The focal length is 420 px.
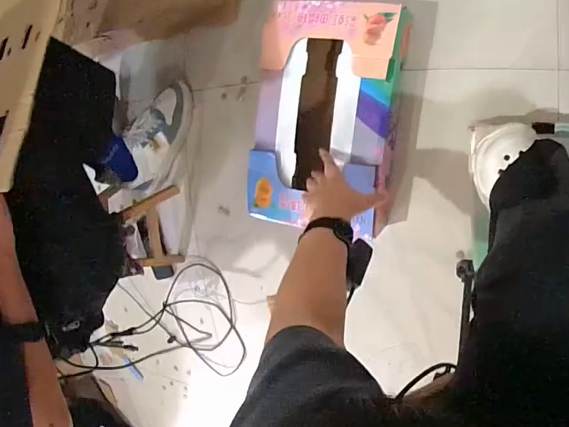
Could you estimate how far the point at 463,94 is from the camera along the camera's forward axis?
0.667 meters

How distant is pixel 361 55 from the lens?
2.106 feet

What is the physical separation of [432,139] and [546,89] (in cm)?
22.5

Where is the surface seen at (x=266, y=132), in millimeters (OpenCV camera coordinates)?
(-37, -141, 758)

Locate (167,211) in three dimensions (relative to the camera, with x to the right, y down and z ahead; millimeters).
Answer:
(-303, -2, 1050)

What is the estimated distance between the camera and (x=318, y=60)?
0.751 m

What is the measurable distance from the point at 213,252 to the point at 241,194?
16.7cm

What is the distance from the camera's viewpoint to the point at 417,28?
0.679m

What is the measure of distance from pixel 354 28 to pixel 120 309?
107.6 centimetres

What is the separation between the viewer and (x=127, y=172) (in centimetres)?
91.5

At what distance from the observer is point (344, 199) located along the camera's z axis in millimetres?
588

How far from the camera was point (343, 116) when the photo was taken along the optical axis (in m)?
0.679

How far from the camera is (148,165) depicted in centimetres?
94.9

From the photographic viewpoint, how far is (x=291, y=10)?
2.261ft

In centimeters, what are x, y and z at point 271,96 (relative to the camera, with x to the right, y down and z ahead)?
(-3.2, -20.3, 73.8)
